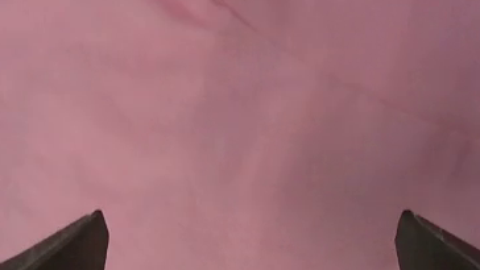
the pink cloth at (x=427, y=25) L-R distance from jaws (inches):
right by 2.2
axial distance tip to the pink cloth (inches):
2.2
